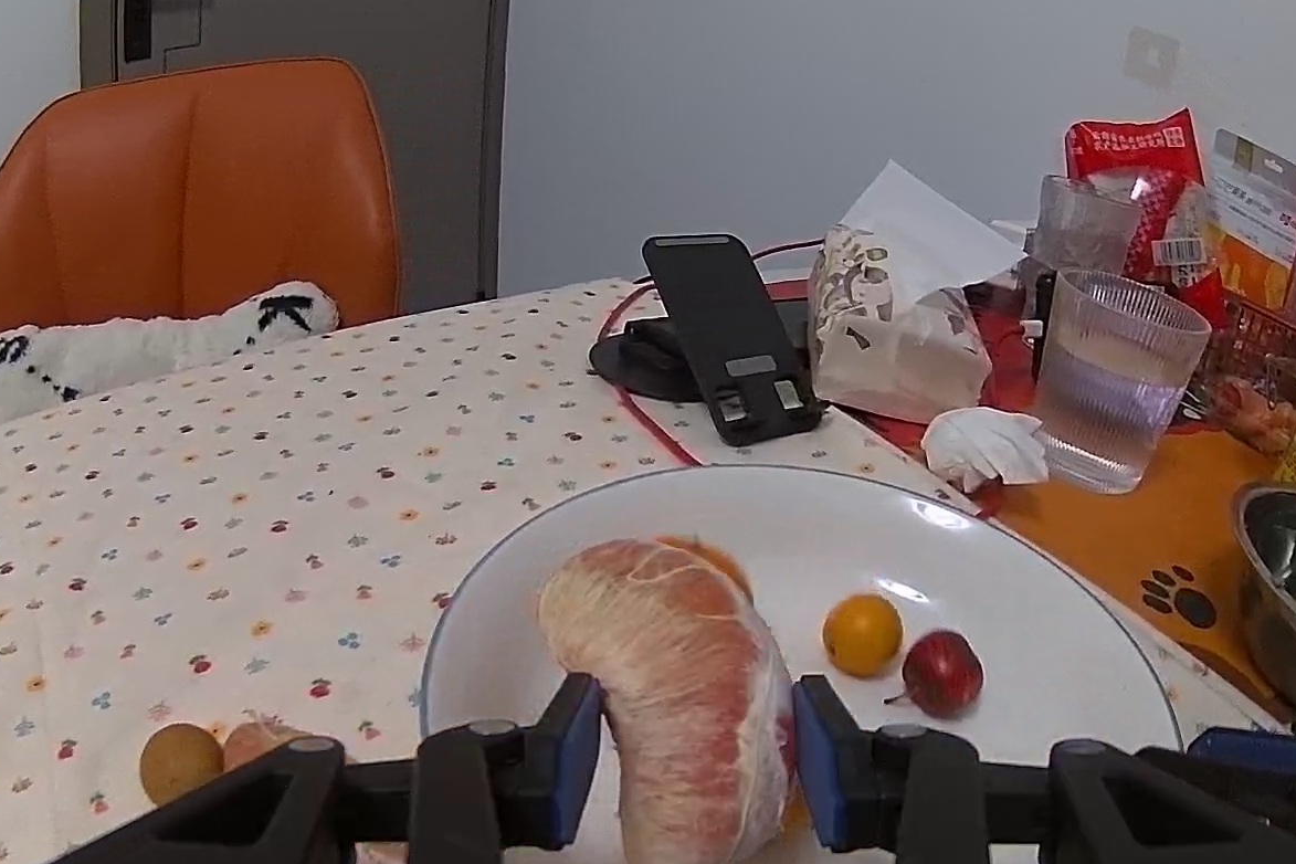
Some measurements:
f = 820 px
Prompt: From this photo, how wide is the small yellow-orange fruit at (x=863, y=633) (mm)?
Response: 26 millimetres

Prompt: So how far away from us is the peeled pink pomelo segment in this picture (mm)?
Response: 157 millimetres

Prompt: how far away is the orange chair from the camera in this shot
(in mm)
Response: 613 millimetres

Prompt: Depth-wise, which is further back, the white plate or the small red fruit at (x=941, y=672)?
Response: the white plate

